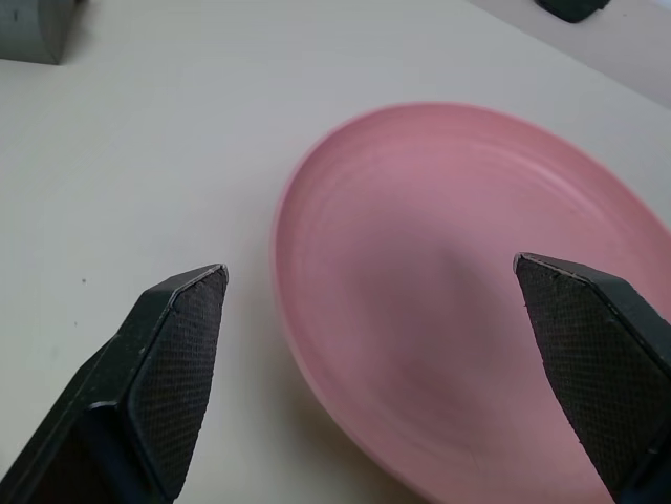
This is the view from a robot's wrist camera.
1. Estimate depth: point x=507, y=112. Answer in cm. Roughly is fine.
It's 27cm away.
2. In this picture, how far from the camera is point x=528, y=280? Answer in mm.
The camera is 98mm from point x=528, y=280.
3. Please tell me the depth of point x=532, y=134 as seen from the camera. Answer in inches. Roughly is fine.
It's roughly 9in from the lens.
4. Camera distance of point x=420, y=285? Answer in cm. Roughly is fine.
Roughly 18cm from the viewpoint.
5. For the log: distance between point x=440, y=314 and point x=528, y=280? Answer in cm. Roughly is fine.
Close to 8cm.
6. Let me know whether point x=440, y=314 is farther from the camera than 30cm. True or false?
false
